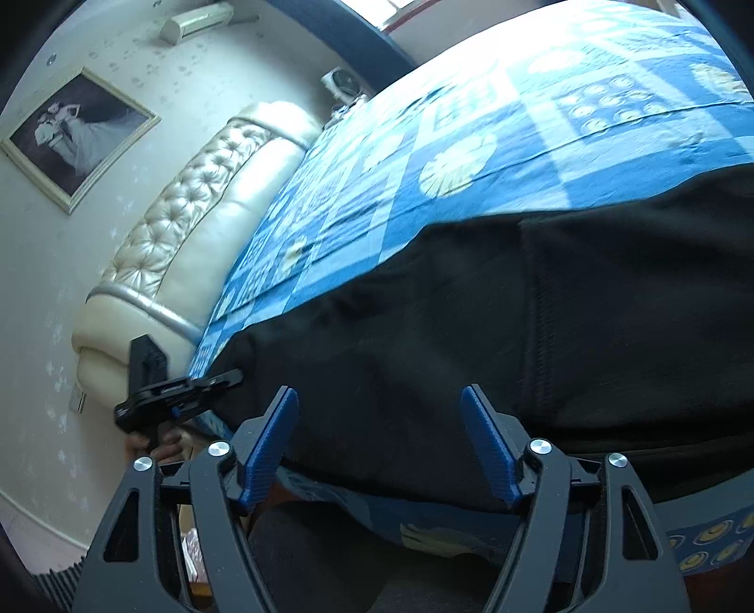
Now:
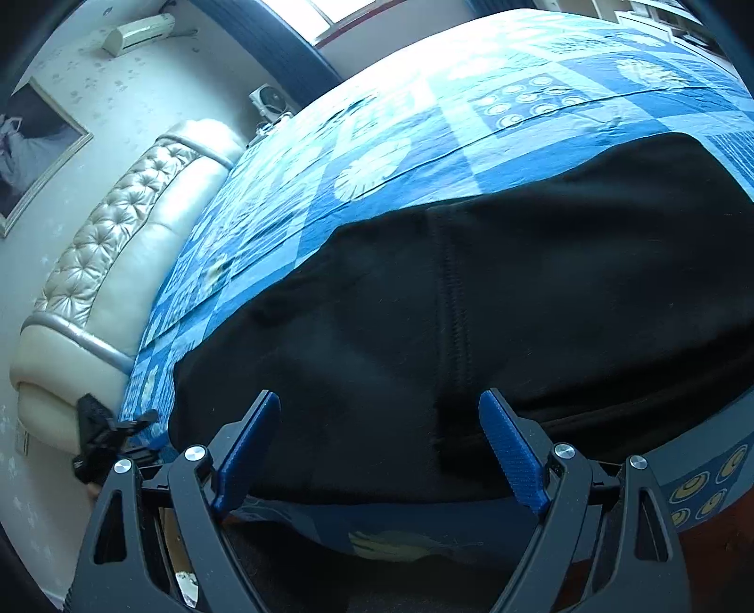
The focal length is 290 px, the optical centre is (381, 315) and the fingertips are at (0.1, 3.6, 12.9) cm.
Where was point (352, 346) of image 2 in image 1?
[438, 352]
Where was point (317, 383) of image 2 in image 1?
[399, 382]
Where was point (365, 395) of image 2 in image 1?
[447, 402]
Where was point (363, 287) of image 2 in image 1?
[452, 292]
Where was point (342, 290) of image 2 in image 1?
[431, 291]
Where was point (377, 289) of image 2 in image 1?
[466, 296]
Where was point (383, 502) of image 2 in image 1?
[445, 504]
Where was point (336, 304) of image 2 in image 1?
[424, 305]
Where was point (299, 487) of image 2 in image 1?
[363, 476]
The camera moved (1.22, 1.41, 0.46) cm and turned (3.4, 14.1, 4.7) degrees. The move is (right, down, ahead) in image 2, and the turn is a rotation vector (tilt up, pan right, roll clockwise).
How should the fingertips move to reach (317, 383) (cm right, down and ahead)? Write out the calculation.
In image 1: (399, 382)
Lens distortion: too large to triangulate
Estimated depth ≈ 19.2 cm
Right of the camera ≈ -4.4 cm
Down from the camera ≈ 4.6 cm
Offset = (right, down, depth) - fingertips = (-4.4, 4.6, 19.2) - (0.1, 3.6, 12.9) = (-4.5, 1.0, 6.3) cm
Would closing now pinch that exact spot? no
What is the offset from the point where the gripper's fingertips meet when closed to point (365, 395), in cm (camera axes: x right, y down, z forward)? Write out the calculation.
In image 1: (447, 402)
Lens distortion: small
With the camera's turn undone = (447, 402) rotated by (-3.4, -14.1, -4.7) degrees = (383, 416)
Parallax in y = 416 - 395 = 21 px
Pixels from centre = 416 - 315 = 101 px
Depth = (focal length * move down - pixels from centre * move ahead) / parallax = (290 * 1.41 - 101 * 0.46) / 21 = (408.9 - 46.46) / 21 = 362.44 / 21 = 17.3 cm
Right of the camera ≈ -0.9 cm
Down from the camera ≈ 4.9 cm
Offset = (right, down, depth) - fingertips = (-0.9, 4.9, 17.3) - (0.1, 3.6, 12.9) = (-1.0, 1.3, 4.4) cm
Would closing now pinch that exact spot? no
